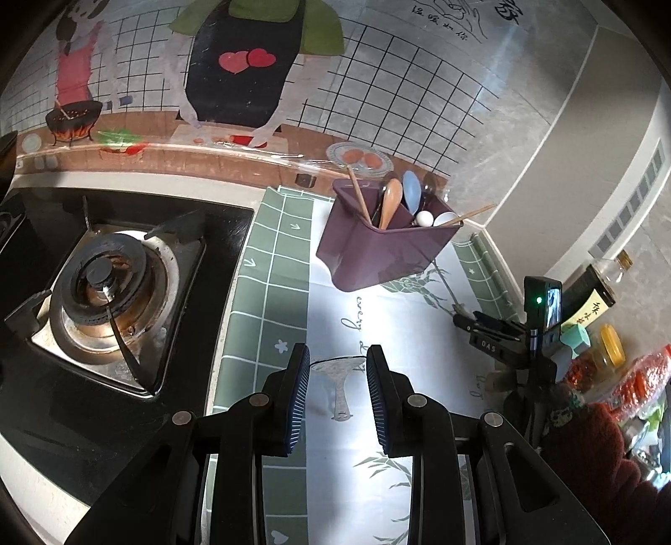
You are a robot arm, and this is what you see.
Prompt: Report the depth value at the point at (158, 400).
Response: 166 mm.

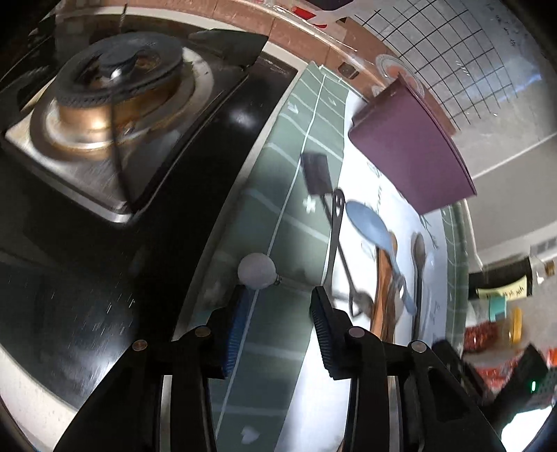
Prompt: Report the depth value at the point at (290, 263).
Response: 150 mm.

